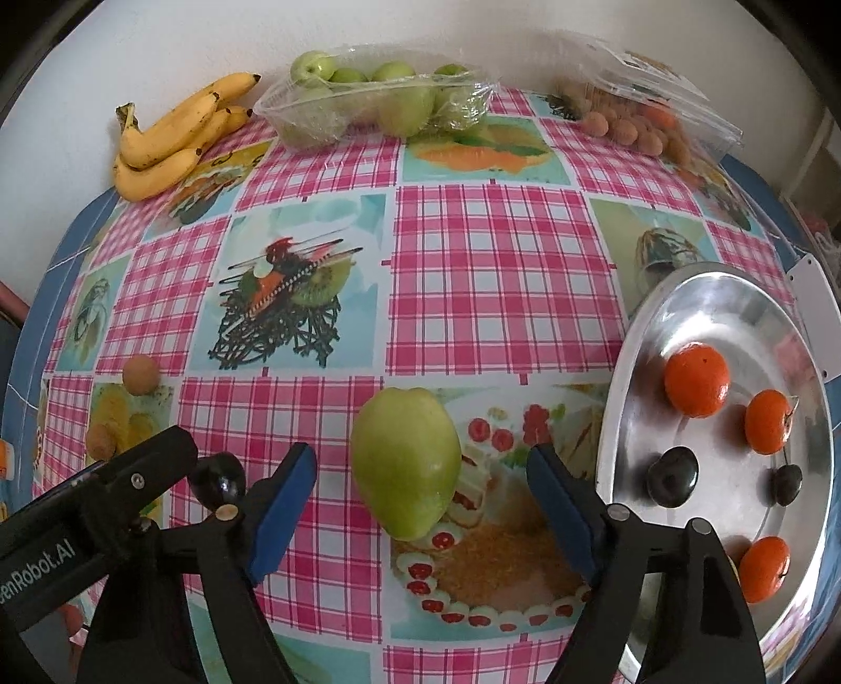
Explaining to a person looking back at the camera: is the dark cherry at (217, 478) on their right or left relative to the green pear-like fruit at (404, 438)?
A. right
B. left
A.

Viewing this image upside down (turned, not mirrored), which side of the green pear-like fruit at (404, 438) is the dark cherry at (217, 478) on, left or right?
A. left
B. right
B.

